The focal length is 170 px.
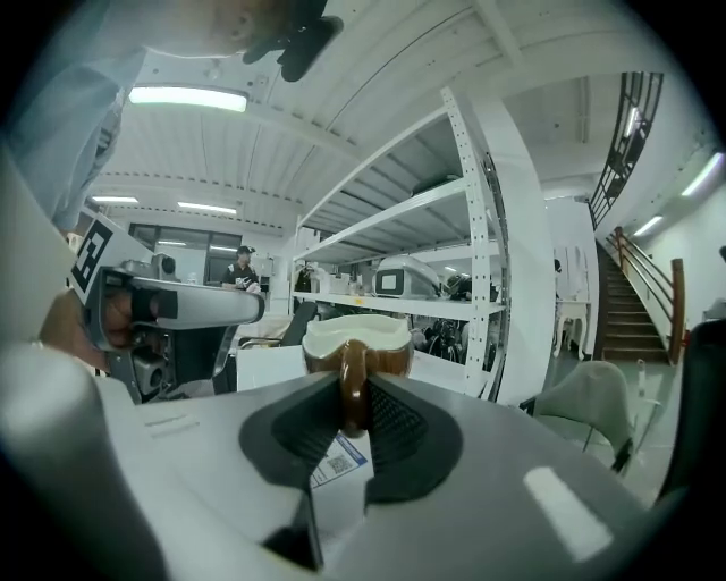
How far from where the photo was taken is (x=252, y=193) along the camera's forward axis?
2.751 metres

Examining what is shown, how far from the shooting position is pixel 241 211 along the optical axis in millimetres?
3479

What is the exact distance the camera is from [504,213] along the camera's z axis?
0.782 meters

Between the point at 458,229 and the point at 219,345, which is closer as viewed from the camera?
the point at 219,345

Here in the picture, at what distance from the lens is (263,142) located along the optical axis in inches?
63.04

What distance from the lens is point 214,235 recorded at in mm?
3894

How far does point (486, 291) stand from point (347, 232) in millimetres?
826

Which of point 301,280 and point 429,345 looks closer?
point 429,345

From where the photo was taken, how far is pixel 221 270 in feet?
13.199

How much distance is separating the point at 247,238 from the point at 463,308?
5439mm

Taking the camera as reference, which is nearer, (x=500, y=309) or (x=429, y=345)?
(x=500, y=309)

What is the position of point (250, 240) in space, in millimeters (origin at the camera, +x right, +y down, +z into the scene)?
(-3197, -1374, 4354)

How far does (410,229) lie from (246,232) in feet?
16.554

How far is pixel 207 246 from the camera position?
377.7cm

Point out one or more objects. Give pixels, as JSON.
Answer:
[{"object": "cup", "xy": [357, 339]}]

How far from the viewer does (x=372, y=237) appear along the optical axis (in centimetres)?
113.3

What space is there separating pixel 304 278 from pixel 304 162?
3.334m

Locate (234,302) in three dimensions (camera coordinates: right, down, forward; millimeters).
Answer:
(-88, 10, 103)
